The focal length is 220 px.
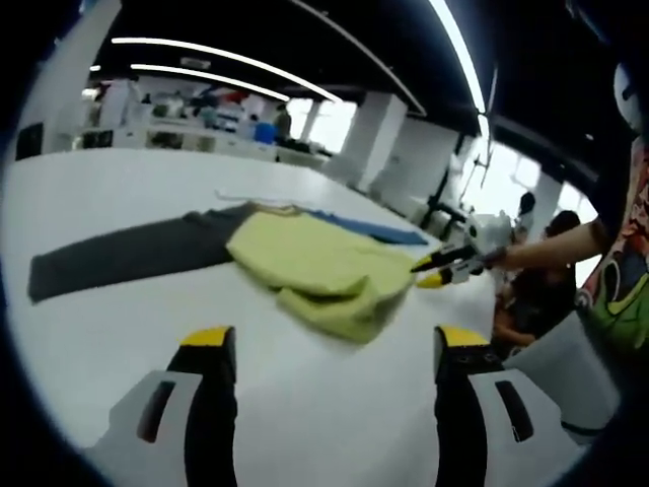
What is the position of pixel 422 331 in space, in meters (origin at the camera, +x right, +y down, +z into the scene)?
(0.124, 0.130, 0.261)

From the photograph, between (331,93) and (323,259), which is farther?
(331,93)

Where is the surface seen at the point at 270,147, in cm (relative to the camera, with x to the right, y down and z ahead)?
(-73.7, -105.6, 230.3)

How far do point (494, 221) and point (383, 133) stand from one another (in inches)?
174.24

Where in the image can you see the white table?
[91, 334]

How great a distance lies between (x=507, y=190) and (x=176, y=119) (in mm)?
7834

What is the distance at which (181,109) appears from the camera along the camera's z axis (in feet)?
12.328

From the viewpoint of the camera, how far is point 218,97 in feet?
14.615

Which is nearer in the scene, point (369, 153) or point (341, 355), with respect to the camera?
point (341, 355)

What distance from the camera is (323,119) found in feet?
17.389

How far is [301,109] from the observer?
18.313ft

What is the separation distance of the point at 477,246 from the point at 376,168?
4415 mm

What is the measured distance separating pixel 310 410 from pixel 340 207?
2.036 feet

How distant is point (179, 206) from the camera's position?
32.6 centimetres

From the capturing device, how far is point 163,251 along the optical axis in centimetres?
21.0

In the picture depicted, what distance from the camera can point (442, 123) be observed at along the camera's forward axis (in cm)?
395.8

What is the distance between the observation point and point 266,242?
0.320 meters

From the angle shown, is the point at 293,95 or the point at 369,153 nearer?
the point at 369,153
